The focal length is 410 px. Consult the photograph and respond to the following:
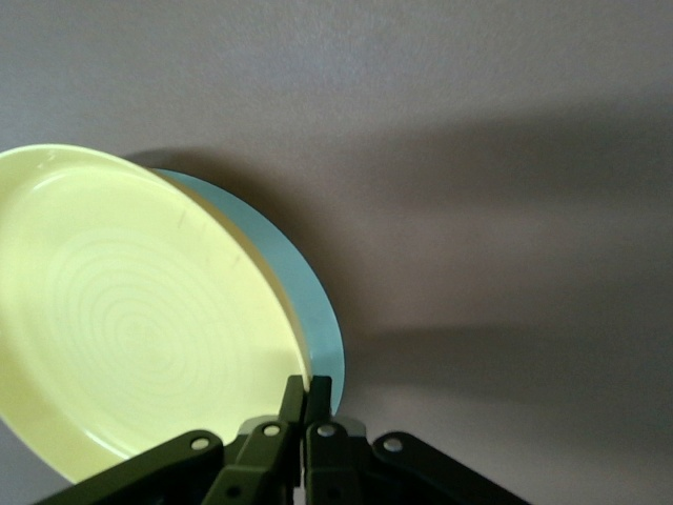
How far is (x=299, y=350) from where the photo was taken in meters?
0.144

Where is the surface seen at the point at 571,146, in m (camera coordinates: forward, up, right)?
(0.135, 0.036, 0.078)

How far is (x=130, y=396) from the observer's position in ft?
0.699

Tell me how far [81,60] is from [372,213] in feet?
0.453

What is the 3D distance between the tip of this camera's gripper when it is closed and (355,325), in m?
0.037

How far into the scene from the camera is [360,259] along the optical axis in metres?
0.168

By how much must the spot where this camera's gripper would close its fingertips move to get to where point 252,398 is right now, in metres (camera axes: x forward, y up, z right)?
(0.022, -0.006, -0.029)

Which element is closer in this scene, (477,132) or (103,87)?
(477,132)

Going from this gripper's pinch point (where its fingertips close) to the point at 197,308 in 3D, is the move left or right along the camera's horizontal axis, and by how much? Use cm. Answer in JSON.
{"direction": "left", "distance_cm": 5.2}

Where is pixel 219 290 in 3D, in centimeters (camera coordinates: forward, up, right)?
(17.2, -1.6, -5.1)

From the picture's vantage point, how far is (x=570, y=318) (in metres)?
0.155

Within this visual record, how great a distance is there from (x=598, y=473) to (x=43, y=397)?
277 millimetres

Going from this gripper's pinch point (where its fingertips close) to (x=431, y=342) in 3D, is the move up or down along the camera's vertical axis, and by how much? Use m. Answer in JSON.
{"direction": "up", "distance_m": 0.022}

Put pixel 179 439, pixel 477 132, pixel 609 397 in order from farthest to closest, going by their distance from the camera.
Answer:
pixel 609 397 → pixel 477 132 → pixel 179 439

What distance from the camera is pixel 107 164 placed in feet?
0.532

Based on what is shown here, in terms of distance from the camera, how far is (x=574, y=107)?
0.430 feet

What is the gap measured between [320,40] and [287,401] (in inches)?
4.97

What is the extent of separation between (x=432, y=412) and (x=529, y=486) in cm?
5.7

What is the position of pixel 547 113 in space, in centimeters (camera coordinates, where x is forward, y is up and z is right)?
(13.4, 4.7, 6.9)

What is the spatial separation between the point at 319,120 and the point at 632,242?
4.72 inches

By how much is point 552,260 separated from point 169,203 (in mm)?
149

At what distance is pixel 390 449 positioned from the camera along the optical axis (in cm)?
10.8

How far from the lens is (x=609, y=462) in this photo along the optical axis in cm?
17.1

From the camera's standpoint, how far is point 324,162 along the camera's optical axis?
0.158m

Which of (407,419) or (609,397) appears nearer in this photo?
(609,397)

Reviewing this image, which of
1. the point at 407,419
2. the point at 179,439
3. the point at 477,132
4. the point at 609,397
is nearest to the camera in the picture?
the point at 179,439
